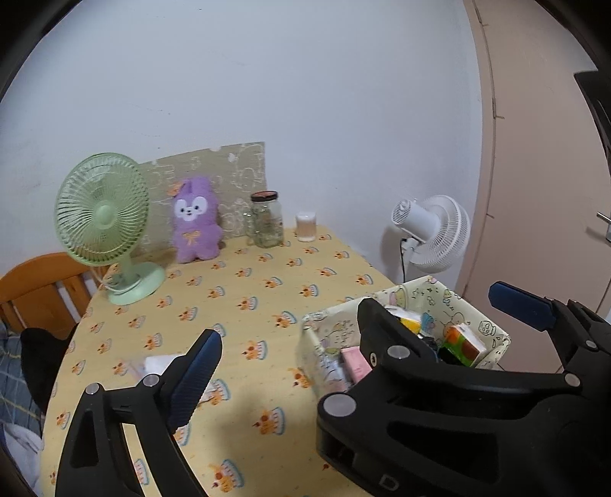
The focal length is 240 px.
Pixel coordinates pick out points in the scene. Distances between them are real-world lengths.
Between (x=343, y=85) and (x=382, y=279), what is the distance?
0.60 meters

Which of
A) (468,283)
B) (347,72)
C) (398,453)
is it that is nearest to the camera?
(398,453)

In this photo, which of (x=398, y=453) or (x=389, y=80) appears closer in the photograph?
(x=398, y=453)

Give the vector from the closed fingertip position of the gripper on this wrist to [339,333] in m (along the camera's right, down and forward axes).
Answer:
(0.037, 0.042, 0.133)

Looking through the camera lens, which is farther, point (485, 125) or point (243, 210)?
point (485, 125)

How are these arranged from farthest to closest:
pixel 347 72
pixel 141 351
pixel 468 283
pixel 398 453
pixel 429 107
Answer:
1. pixel 468 283
2. pixel 429 107
3. pixel 347 72
4. pixel 141 351
5. pixel 398 453

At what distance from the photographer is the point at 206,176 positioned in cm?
58.3

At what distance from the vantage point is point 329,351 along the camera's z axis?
271 mm

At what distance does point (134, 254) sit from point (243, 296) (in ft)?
1.48

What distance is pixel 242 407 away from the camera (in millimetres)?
240

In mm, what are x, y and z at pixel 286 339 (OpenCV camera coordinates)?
(-33, 109, 342)

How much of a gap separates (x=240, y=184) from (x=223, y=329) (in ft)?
1.44

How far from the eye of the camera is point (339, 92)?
0.58 m

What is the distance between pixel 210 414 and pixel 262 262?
38.1 cm

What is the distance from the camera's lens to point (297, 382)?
0.902ft

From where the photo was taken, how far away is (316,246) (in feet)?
2.03

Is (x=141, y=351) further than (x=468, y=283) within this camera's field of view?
No

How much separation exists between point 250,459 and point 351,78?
2.987ft

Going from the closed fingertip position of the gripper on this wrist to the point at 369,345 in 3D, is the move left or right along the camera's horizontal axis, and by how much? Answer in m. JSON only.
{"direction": "right", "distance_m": 0.023}

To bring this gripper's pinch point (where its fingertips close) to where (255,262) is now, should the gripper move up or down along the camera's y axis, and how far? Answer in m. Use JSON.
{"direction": "up", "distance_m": 0.045}

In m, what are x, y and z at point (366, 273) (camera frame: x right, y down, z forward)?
(0.124, 0.013, 0.496)

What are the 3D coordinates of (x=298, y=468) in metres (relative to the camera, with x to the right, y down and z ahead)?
(-0.010, 0.204, 0.175)

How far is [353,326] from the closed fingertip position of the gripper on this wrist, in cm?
15.2

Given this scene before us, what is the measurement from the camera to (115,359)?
0.904 ft

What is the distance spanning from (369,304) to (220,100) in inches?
26.19

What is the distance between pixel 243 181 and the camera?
628 millimetres

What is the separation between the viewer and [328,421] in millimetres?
48
